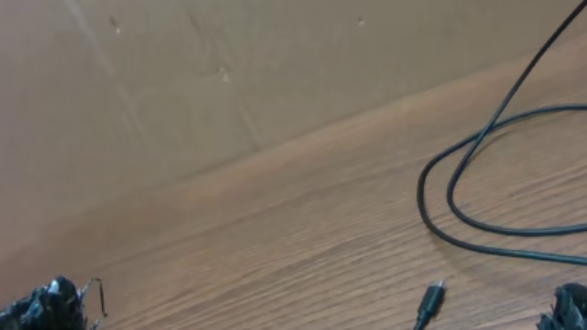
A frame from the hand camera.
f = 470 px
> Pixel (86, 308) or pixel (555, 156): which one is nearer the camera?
Pixel (555, 156).
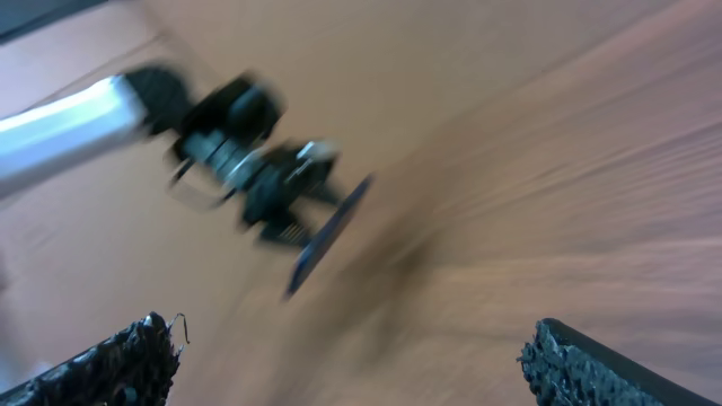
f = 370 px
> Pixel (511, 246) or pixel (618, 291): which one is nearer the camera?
Pixel (618, 291).
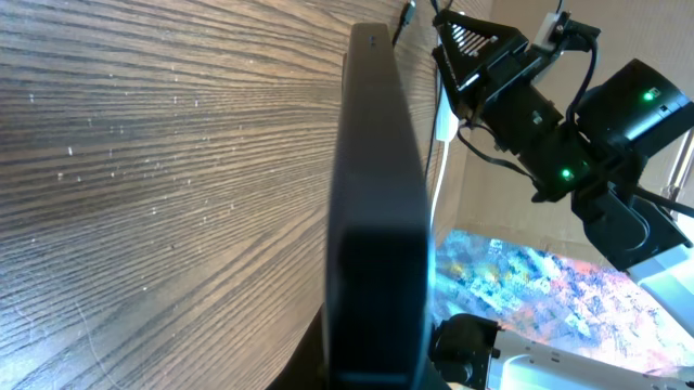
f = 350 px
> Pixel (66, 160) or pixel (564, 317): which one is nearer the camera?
Pixel (66, 160).
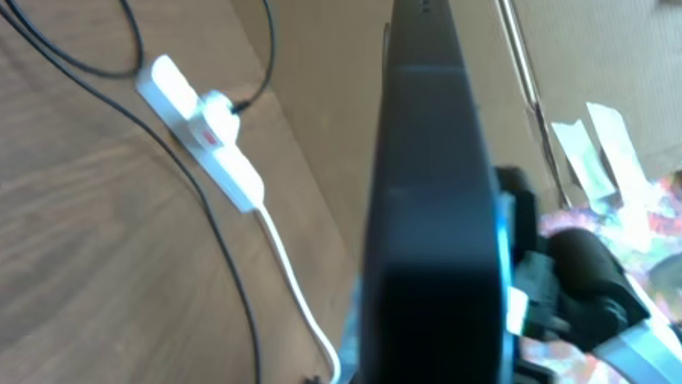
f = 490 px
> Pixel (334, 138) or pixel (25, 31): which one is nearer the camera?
Pixel (25, 31).
